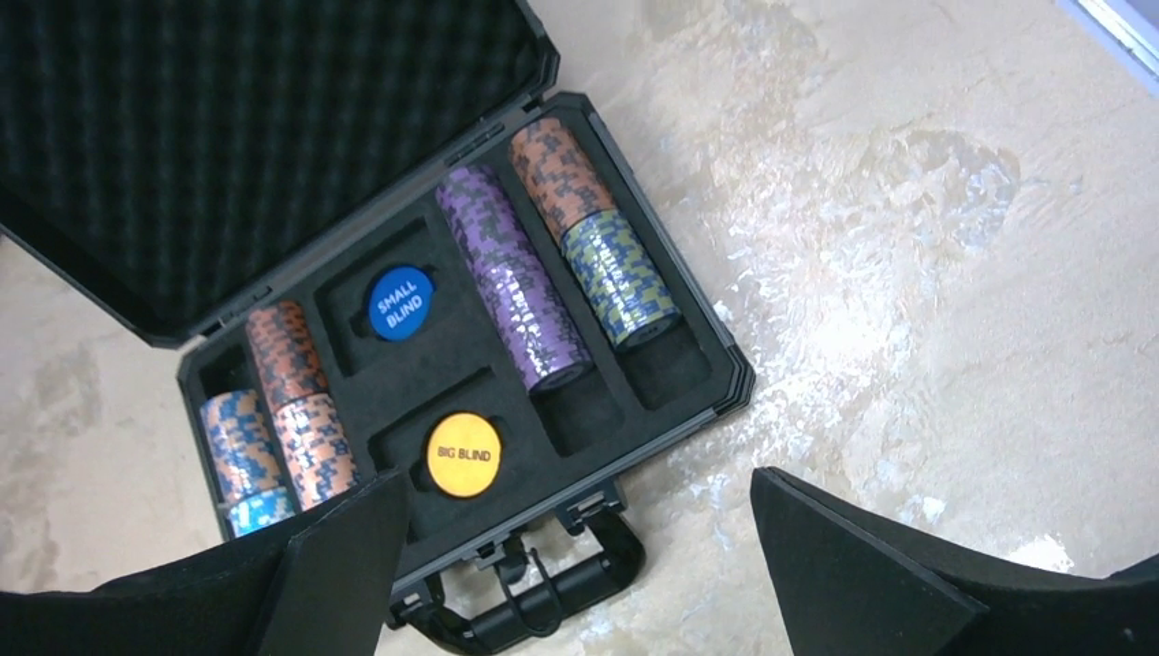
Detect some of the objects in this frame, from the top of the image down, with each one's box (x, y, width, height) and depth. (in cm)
1. black poker chip case: [0, 0, 753, 653]; 36.6 cm
2. purple poker chip: [436, 165, 156, 229]; 31.3 cm
3. light blue poker chip: [368, 266, 65, 76]; 37.9 cm
4. yellow big blind button: [426, 413, 76, 84]; 34.8 cm

